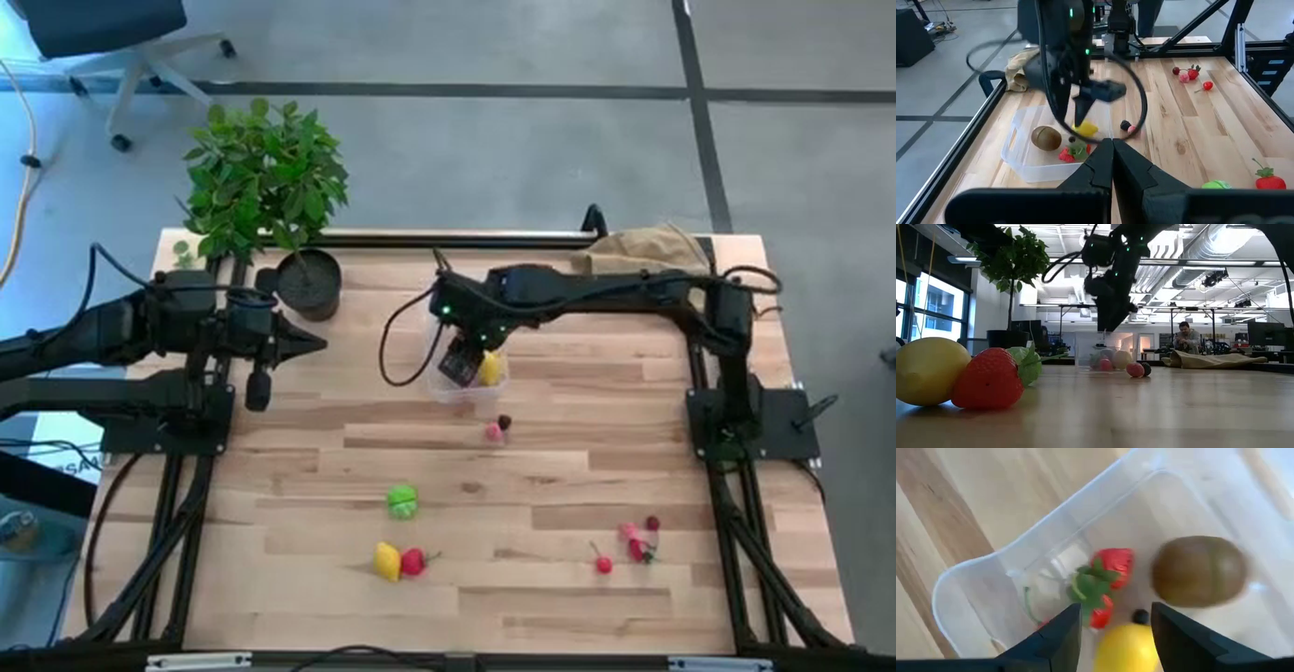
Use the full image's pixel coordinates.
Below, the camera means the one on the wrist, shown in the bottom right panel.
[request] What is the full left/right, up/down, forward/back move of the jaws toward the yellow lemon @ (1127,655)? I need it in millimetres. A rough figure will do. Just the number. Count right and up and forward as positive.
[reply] (10, -51, 28)
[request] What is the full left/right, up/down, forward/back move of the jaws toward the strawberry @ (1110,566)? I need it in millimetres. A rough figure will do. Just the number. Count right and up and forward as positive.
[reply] (-2, 7, 46)
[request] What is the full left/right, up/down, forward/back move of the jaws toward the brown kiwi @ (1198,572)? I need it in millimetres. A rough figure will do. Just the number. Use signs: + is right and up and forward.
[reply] (54, 6, 39)
